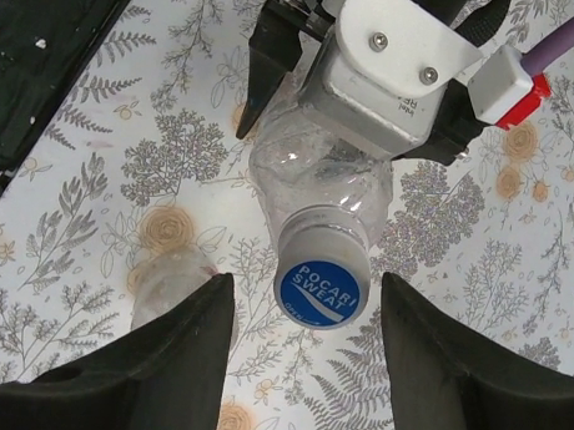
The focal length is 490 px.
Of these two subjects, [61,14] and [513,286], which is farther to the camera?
[513,286]

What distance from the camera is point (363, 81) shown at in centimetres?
15.3

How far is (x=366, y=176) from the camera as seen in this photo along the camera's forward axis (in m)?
0.177

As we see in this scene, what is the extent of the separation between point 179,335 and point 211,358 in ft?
0.064

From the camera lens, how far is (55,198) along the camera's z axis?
35.4 centimetres

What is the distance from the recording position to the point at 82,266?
1.195 ft

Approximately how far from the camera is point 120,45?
35.2cm

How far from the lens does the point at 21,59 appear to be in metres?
0.341

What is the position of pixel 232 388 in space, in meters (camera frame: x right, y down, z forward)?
(-0.044, 0.143, 0.405)

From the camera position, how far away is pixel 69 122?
350mm

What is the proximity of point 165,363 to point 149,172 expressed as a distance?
0.993 feet

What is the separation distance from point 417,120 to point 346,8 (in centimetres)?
4.1

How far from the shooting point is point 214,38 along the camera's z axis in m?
0.368

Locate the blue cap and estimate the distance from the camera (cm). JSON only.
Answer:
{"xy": [323, 279], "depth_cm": 14.5}

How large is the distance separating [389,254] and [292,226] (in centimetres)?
27.8

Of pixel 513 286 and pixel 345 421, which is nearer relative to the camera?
pixel 345 421

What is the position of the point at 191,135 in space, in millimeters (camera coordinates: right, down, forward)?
(-71, -60, 372)

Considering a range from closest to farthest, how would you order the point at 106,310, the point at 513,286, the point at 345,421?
the point at 106,310, the point at 345,421, the point at 513,286
